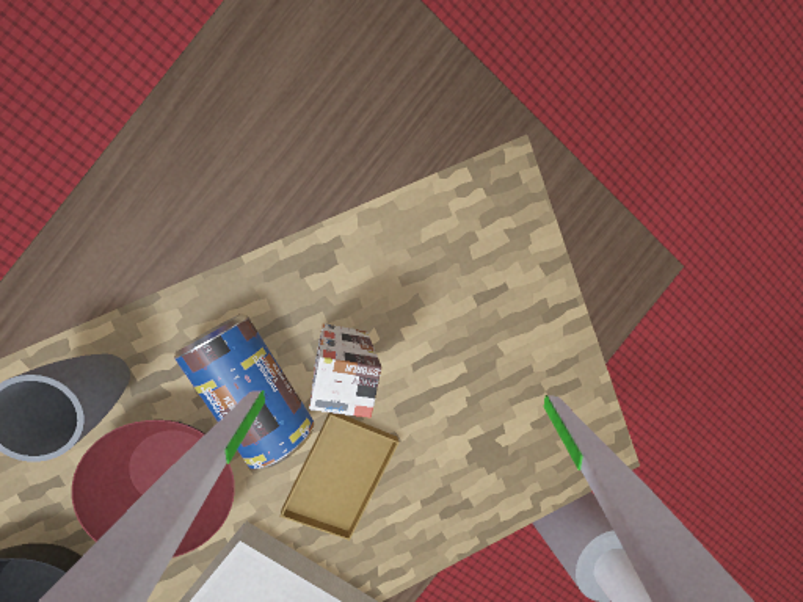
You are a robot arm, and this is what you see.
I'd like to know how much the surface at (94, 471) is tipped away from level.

57 deg.

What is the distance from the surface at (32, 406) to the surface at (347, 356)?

24cm.

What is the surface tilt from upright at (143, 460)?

90 deg.

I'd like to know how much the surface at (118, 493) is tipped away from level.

52 deg.

